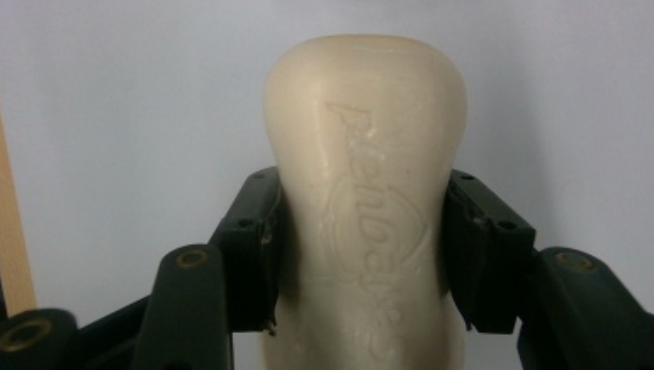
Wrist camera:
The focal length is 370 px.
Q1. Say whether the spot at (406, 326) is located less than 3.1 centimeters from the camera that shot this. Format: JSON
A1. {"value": false}

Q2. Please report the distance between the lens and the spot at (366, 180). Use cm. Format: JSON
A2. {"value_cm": 6.8}

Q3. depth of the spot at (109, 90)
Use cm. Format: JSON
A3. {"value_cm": 18.3}

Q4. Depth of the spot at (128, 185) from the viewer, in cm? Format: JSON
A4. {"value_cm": 18.4}

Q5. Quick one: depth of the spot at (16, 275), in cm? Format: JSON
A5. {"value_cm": 18.5}

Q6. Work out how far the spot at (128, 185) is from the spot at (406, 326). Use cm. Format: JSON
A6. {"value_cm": 16.4}

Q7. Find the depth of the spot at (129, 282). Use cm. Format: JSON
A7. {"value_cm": 18.5}

